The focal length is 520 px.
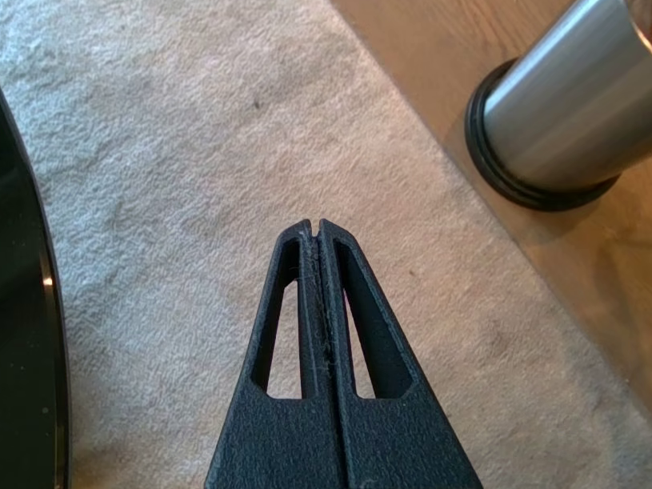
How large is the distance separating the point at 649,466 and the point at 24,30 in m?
1.04

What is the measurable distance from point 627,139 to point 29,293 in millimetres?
587

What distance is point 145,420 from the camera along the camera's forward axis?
0.63 meters

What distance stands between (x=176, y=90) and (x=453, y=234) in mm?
436

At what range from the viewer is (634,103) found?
530mm

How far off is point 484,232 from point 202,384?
0.43 meters

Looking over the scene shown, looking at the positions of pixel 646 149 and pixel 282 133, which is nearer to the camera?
pixel 646 149

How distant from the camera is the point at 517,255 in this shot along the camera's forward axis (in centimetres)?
74.5

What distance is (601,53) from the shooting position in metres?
0.52

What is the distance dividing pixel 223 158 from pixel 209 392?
316 mm

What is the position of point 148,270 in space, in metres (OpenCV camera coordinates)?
(-0.236, 0.035, 0.674)

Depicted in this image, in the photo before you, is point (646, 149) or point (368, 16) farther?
point (368, 16)

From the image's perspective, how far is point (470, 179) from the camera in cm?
76.3

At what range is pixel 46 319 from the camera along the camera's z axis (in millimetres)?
233

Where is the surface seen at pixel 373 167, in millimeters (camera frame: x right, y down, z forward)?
(63, -105, 746)

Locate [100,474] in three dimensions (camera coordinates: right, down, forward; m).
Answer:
(-0.281, 0.288, 0.612)

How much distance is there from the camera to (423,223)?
2.419 ft

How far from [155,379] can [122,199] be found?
24.6 centimetres

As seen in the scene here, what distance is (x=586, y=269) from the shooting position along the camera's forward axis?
755mm

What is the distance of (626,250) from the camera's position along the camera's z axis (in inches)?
30.29
